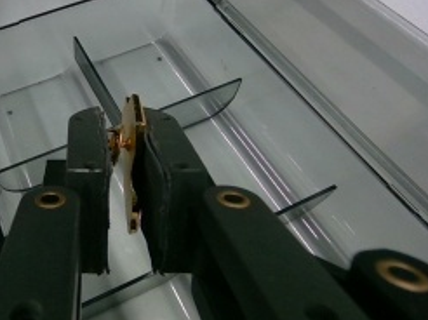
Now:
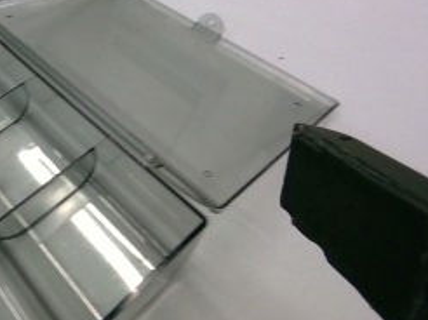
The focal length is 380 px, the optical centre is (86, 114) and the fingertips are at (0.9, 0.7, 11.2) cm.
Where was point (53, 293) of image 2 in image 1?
out of view
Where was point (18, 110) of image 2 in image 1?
[219, 106]
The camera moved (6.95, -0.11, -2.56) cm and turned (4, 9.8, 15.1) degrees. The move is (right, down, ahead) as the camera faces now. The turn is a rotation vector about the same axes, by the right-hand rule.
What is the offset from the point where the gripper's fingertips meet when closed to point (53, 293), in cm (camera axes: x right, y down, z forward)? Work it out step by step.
In image 1: out of view, so can't triangulate
Depth ~ 16.3 cm
Right of the camera = (x - centre x) * depth / focal length = (53 - 86) * 16.3 / 380 = -1.4 cm
Down from the camera = (y - centre y) * depth / focal length = (293 - 114) * 16.3 / 380 = 7.7 cm
From the fingertips = (right, down, depth) - fingertips = (-1.4, 7.7, 16.3) - (0.9, 0.7, 11.2) = (-2.3, 7.0, 5.1) cm
Would closing now pinch that exact spot? no
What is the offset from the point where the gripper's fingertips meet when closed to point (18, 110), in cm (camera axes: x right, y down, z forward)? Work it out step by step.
In image 1: (219, 106)
Lens distortion: small
Corrected for the turn = (219, 106) rotated by (-4, -9.8, -15.1) degrees = (147, 107)
Disparity in x = 147 - 18 = 129 px
Pixels from centre = 147 - 86 = 61 px
Depth = (focal length * move right - pixels from centre * move ahead) / disparity = (380 * 6.95 - 61 * (-2.56)) / 129 = (2641 - (-156.16)) / 129 = 2797.16 / 129 = 21.7 cm
Right of the camera = (x - centre x) * depth / focal length = (18 - 86) * 21.7 / 380 = -3.9 cm
Down from the camera = (y - centre y) * depth / focal length = (110 - 114) * 21.7 / 380 = -0.2 cm
From the fingertips = (right, down, depth) - fingertips = (-3.9, -0.2, 21.7) - (0.9, 0.7, 11.2) = (-4.8, -0.9, 10.5) cm
Would closing now pinch that exact spot? no
